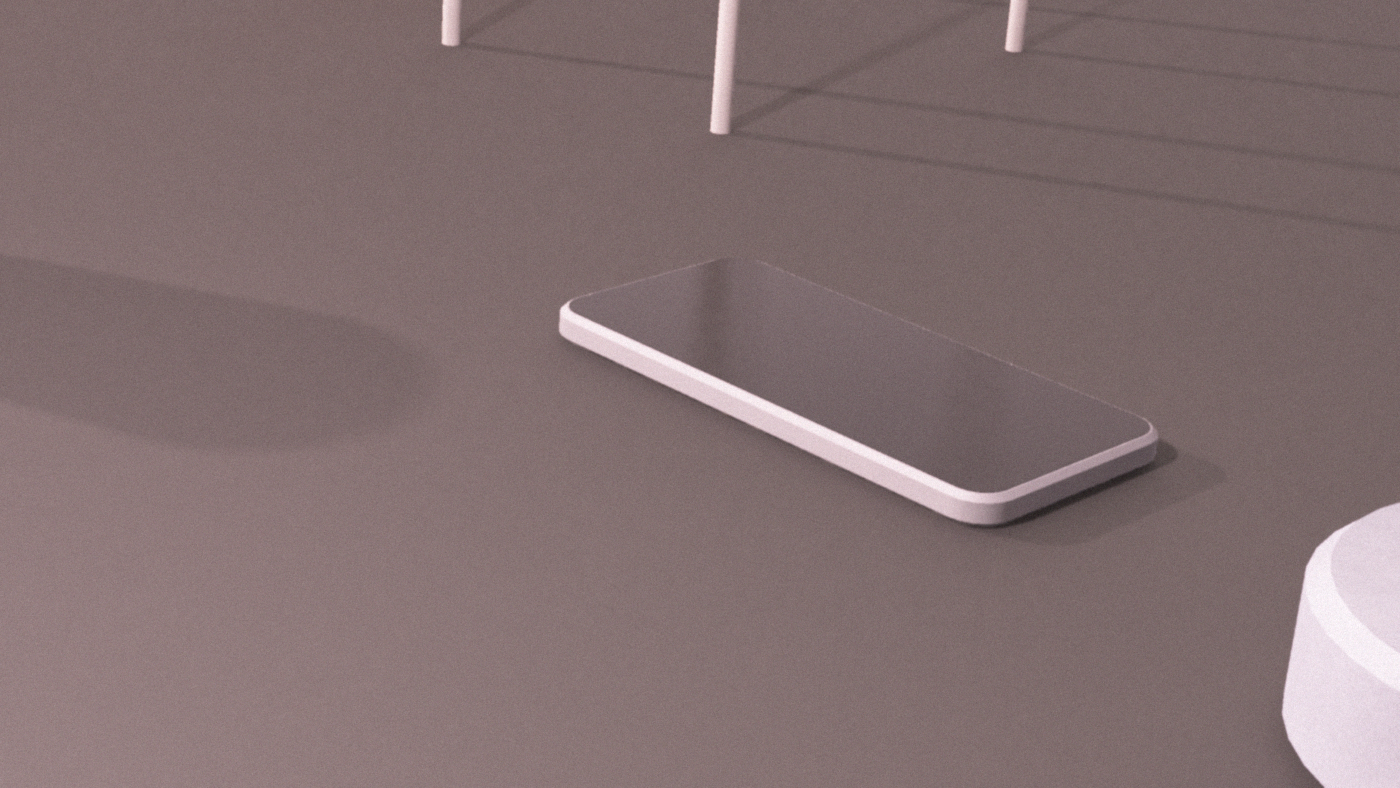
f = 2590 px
The distance from the camera to the phone seen at x=862, y=389 is 61 cm.
The depth at point x=1123, y=490 is 59 cm.
Along the camera's viewing axis, point x=642, y=363 is 63 cm out.
Looking through the camera, point x=1383, y=781 is about 45 cm away.
Of point x=807, y=30 and point x=801, y=280, the one farther from the camera is point x=807, y=30.
